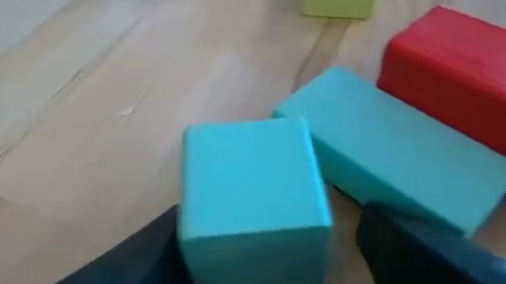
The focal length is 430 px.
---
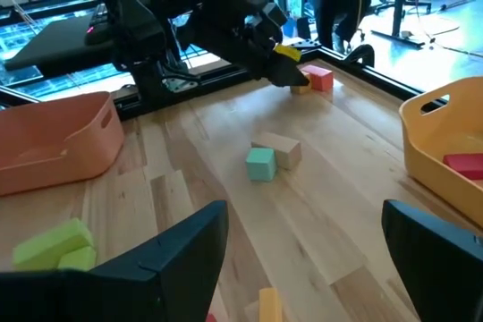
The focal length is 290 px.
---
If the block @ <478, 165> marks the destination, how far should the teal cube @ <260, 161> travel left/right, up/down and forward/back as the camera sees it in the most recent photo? Right by 0.239 m / down by 0.005 m / back by 0.037 m
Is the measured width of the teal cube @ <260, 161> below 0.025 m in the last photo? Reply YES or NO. NO
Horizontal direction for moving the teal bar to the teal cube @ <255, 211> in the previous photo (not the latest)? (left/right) Left
